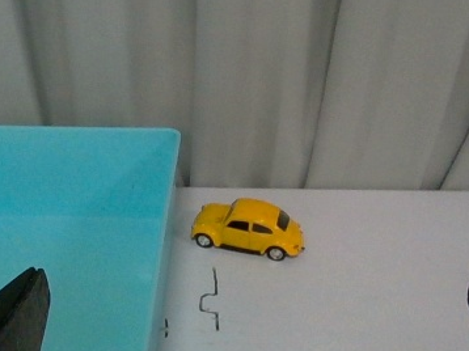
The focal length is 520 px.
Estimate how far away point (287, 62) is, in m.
0.499
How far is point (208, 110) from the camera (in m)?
0.533
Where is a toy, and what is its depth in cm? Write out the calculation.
Location: (249, 225)
Endpoints: (196, 217), (302, 236)
Size in pixels = √((302 − 196)² + (236 − 217)²) = 108 px
True size ≈ 9.9 cm
Distance from the camera = focal length × true size / size in pixels = 520 × 9.9 / 108 = 47.7 cm
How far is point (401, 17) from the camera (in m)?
0.464
